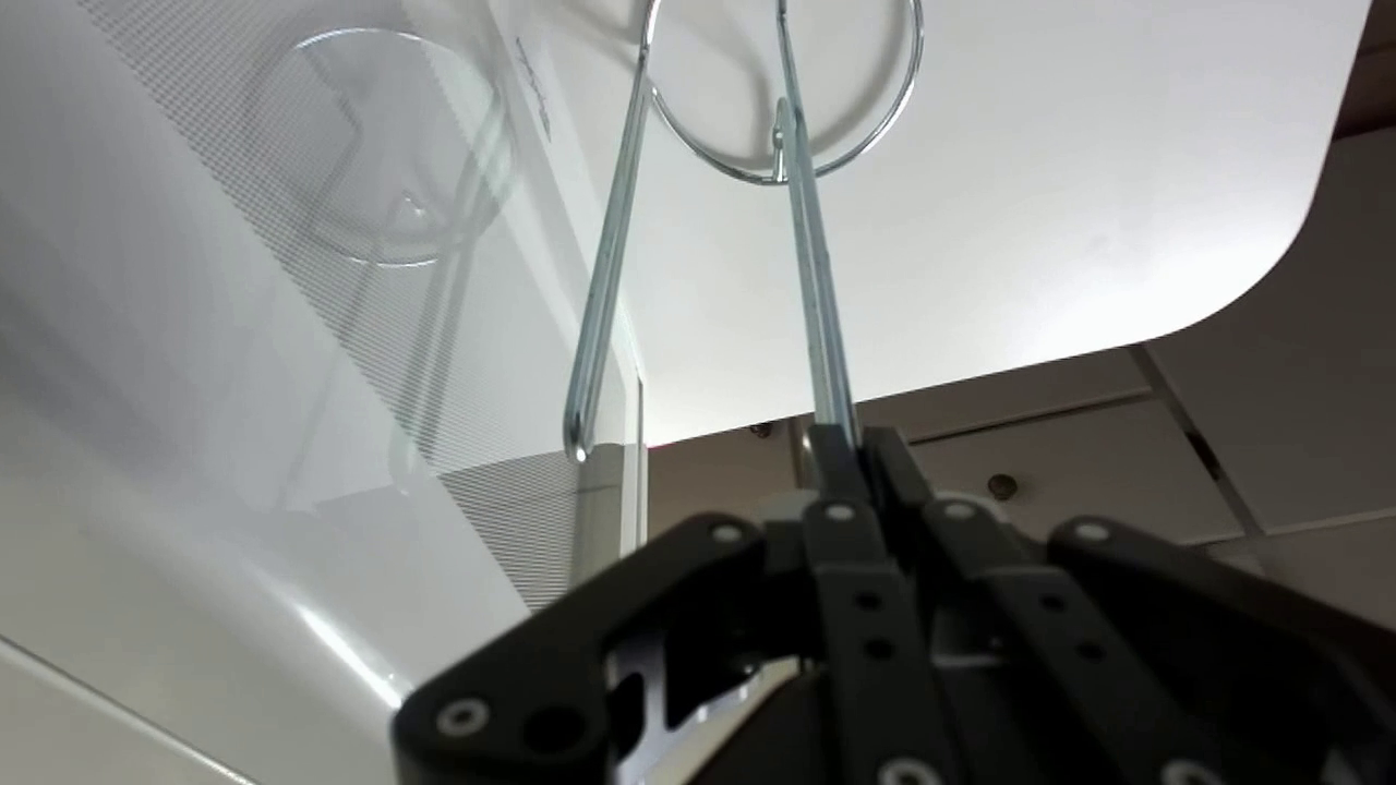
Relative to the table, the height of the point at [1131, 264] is 0.0 inches.
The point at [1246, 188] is 0.0 inches above the table.
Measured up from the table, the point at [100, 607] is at 12.0 inches.
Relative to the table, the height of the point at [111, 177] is 10.7 inches.
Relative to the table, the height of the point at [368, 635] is 11.6 inches.
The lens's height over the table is 14.5 inches.
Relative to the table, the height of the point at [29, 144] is 10.9 inches.
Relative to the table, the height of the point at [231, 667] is 12.0 inches.
